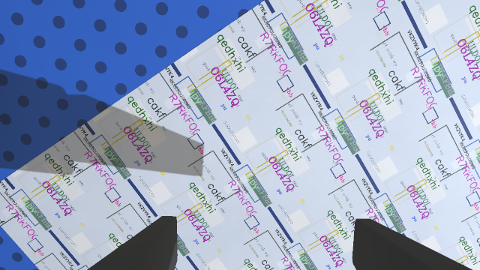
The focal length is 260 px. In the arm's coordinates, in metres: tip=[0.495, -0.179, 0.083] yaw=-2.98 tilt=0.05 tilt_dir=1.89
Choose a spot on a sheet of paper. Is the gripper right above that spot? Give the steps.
Sheet of paper: pixel (276, 144)
Going straight down, the gripper lands at: (255, 184)
Gap right in the picture ≈ 0.011 m
Gap up in the picture ≈ 0.024 m
Picture right, in the arm's axes = (cos(yaw), sin(yaw)) = (cos(-2.98), sin(-2.98)) = (-0.987, -0.161)
Picture up, in the arm's axes = (-sin(yaw), cos(yaw)) = (0.161, -0.987)
Move = gap right * picture right + gap up * picture up = 0.011 * (-0.987, -0.161) + 0.024 * (0.161, -0.987) = (-0.007, -0.025) m
Goal = tip + move = (0.495, -0.179) + (-0.007, -0.025) = (0.488, -0.204) m
Distance to move = sqrt((-0.007)^2 + (-0.025)^2) = 0.026 m
Lined up (within 0.02 m)? 0.026 >= 0.02, so no
